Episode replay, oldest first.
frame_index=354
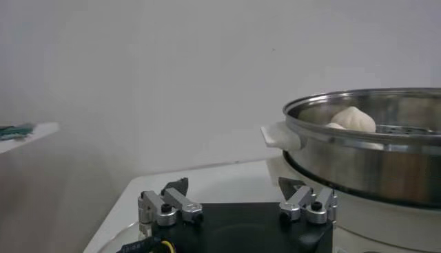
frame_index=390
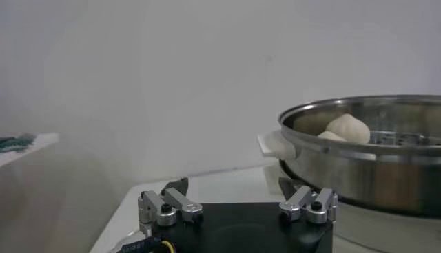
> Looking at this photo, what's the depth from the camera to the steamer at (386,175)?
22.0 cm
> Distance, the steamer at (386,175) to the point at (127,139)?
62.8 cm
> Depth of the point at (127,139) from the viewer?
66.5 cm
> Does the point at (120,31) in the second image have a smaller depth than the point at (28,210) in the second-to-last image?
Yes
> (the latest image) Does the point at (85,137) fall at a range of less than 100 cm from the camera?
Yes
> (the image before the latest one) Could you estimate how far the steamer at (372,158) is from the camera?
22.2 cm
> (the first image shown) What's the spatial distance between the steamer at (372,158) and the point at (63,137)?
74.5 cm
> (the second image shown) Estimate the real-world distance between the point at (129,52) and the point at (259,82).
36.7 cm
